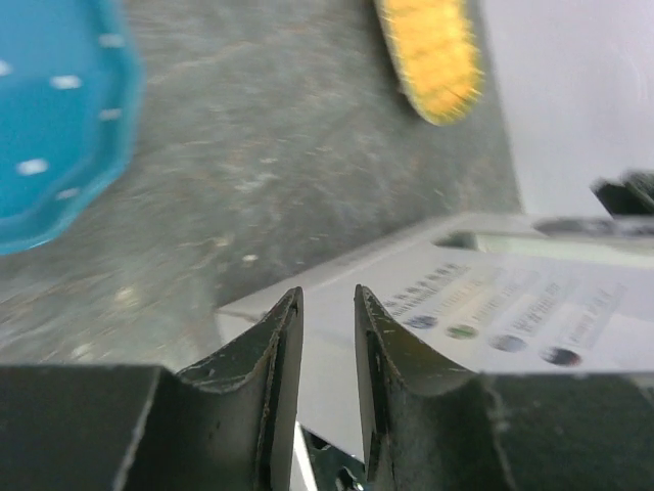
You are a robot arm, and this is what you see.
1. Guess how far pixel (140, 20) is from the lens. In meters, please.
0.243 m
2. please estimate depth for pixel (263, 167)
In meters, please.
0.301 m
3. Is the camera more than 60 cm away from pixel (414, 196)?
no
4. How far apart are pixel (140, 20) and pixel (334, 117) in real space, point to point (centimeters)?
16.6 cm
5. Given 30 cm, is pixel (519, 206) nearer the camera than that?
no
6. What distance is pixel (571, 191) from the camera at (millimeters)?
614 mm
